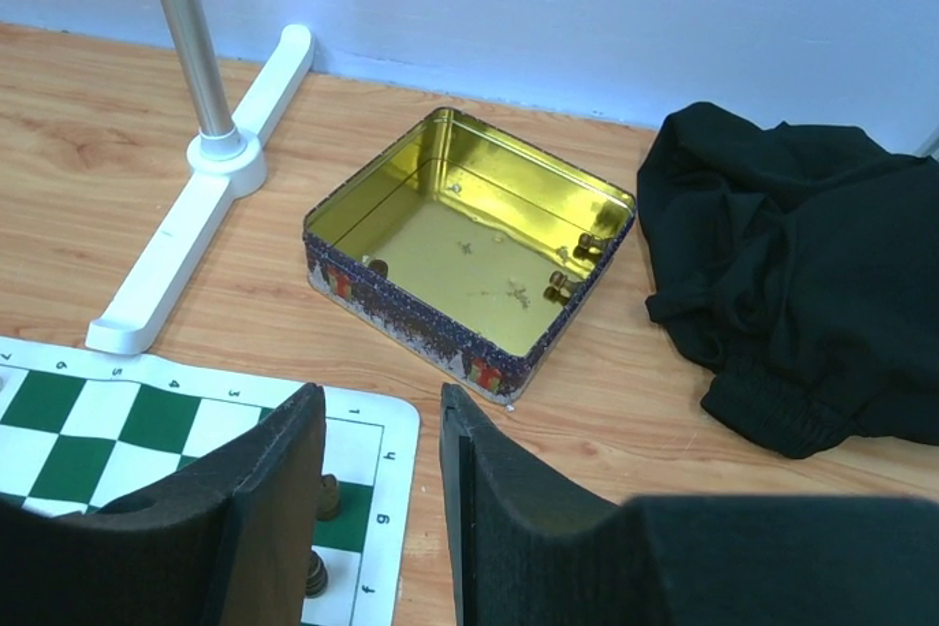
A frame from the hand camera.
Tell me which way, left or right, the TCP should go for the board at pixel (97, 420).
Left
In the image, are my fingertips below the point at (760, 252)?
Yes
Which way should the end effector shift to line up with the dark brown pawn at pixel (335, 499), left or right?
Left
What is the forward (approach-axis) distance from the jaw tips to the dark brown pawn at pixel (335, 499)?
About 4.9 centimeters
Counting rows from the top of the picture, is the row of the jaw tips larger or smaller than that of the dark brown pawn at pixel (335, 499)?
Smaller
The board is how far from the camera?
About 34.2 centimeters
